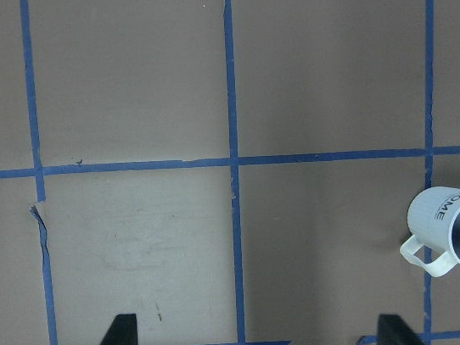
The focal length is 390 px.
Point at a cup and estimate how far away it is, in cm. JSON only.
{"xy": [451, 219], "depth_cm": 39.7}
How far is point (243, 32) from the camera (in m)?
0.468
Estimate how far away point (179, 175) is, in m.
0.483
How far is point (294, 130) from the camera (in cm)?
48.0
